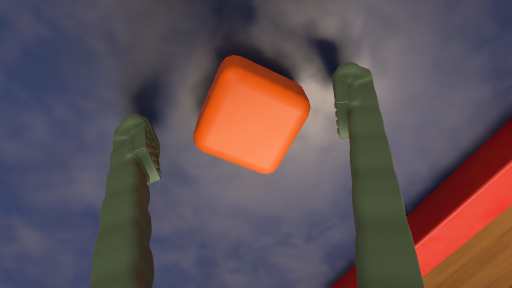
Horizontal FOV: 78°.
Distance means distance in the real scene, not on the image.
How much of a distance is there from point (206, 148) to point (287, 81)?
0.181ft

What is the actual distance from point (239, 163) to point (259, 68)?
5.1cm

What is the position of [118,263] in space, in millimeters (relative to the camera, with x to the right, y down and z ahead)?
(-36, 31, 83)

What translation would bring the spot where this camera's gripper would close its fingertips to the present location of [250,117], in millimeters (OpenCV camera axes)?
(5, 6, -17)

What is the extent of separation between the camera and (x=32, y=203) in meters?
0.217

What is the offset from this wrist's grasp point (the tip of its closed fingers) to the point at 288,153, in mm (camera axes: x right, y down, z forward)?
(28, 25, 35)

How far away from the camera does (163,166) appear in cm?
20.8

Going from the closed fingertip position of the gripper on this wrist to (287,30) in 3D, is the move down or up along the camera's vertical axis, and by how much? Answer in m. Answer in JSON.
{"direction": "up", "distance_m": 0.042}

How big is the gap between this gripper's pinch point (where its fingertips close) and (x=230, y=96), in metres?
0.023

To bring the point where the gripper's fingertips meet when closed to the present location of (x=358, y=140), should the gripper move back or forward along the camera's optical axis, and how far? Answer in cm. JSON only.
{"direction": "back", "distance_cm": 6.6}

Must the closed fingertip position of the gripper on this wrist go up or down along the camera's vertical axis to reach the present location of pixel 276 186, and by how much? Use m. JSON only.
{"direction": "down", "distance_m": 0.048}

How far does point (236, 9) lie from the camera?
0.164 metres

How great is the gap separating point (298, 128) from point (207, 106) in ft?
0.154

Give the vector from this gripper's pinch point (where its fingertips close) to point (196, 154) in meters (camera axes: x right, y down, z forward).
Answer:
(-0.031, 0.026, 0.032)

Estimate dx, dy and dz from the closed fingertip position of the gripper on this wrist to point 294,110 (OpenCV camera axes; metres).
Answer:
(0.026, 0.003, -0.017)

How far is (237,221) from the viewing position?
234 mm

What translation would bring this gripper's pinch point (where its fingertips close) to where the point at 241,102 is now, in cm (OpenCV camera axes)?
(0.0, -0.1, -2.1)

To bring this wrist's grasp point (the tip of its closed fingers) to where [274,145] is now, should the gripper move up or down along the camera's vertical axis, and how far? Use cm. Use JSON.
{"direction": "down", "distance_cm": 2.0}

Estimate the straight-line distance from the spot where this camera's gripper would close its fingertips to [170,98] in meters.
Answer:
0.045

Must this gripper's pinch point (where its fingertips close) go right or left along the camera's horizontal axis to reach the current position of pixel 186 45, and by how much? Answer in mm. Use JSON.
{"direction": "left", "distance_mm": 30}
